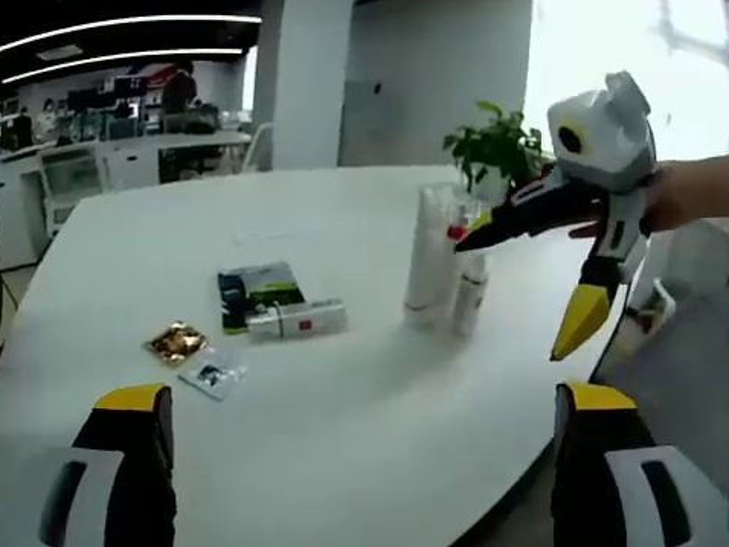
1. what is distance of point (x=174, y=51) to the camera
Use a full sentence.
Looking through the camera, point (x=174, y=51) is about 3.91m away.
2. what is distance of point (x=563, y=35) to the camera
Use a full sentence.
Looking through the camera, point (x=563, y=35) is about 1.64m away.
3. what is distance of point (x=276, y=374) to the camera
Use a full sentence.
Looking through the camera, point (x=276, y=374) is about 0.32m away.
4. what is distance of point (x=362, y=0) to the camera
Use a full sentence.
Looking through the camera, point (x=362, y=0) is about 3.02m away.
5. what is distance of point (x=528, y=49) to the camera
Use a full sentence.
Looking through the camera, point (x=528, y=49) is about 1.92m away.
6. what is distance of point (x=330, y=456) to the camera
Use a full sentence.
Looking through the camera, point (x=330, y=456) is about 0.25m away.
7. Could you work out the distance between point (x=362, y=0) and point (x=276, y=374)? Use a full sentence.
The direct distance between point (x=362, y=0) and point (x=276, y=374) works out to 4.45m.
8. Estimate the distance from the camera to point (x=284, y=364). Use a full sentence.
Point (x=284, y=364) has a depth from the camera of 0.34m.
